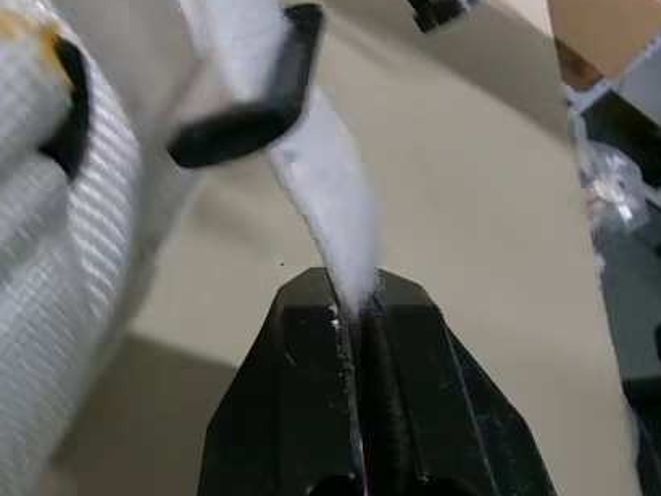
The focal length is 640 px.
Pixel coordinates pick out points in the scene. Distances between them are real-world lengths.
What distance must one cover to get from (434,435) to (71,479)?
0.167 feet

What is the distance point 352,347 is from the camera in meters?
0.080

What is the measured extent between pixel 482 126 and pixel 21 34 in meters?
0.167

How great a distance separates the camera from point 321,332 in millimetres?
73

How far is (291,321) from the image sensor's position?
0.245 ft

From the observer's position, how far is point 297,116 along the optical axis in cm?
6.9

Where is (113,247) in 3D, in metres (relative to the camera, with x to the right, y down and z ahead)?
(-0.024, 0.000, 0.069)

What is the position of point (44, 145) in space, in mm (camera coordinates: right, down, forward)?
(-28, -10, 59)

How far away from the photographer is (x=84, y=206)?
65 millimetres

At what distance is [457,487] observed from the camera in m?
0.058

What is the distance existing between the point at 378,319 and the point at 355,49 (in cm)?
12.9

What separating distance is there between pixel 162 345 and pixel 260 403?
0.041 m

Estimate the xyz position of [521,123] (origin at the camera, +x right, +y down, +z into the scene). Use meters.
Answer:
(0.065, -0.043, 0.220)

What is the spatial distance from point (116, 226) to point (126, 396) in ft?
0.116

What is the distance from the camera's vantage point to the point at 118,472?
0.284 feet

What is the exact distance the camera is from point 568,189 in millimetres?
215

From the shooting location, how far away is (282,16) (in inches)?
2.88
